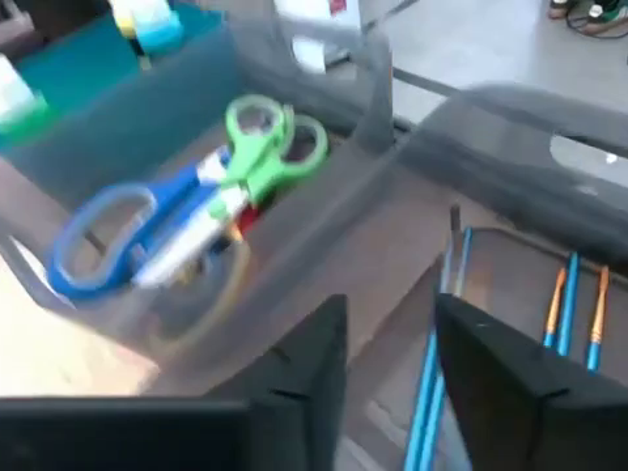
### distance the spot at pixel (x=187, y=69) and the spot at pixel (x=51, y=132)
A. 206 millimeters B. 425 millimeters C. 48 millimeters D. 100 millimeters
D

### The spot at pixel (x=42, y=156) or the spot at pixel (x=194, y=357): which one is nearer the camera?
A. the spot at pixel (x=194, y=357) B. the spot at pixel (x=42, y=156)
A

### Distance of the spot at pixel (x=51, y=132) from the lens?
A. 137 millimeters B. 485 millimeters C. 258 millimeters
C

